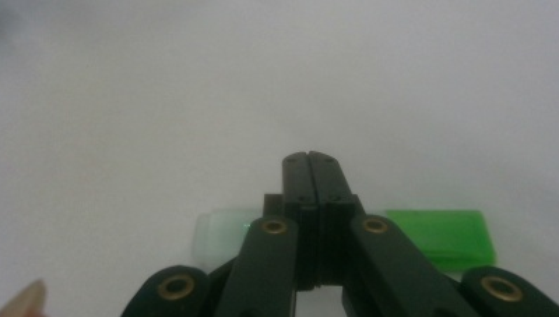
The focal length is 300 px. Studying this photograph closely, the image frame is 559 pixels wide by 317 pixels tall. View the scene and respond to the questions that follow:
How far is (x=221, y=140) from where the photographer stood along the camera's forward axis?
0.589 ft

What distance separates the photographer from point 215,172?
16.9 cm

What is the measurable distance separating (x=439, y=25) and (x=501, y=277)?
0.21 metres

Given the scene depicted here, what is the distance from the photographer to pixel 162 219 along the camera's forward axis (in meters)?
0.16

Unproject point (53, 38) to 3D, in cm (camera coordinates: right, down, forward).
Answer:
(-17.7, -9.5, 23.7)

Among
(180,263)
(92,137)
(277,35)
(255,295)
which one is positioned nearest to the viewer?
(255,295)

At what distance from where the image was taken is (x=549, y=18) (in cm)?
20.7

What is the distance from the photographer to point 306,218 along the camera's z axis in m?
0.08

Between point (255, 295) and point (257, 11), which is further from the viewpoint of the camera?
point (257, 11)

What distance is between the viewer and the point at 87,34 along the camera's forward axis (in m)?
0.24

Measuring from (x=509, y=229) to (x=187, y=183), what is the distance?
160mm

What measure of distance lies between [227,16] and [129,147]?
0.13 metres

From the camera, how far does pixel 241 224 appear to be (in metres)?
0.15

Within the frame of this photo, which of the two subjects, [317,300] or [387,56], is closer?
[317,300]

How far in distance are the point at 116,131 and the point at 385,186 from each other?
161 mm

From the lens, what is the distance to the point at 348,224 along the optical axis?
0.239ft

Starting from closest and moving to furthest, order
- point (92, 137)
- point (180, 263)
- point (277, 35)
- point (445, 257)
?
point (445, 257) → point (180, 263) → point (92, 137) → point (277, 35)

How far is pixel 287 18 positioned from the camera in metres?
0.23

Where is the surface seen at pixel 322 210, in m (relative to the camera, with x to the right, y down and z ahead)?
(0.011, 0.013, 0.078)

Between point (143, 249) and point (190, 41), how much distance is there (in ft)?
0.50

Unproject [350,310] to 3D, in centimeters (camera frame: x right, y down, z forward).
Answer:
(1.7, 3.7, 7.4)

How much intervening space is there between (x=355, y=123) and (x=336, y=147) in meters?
0.02

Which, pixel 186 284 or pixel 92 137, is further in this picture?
pixel 92 137
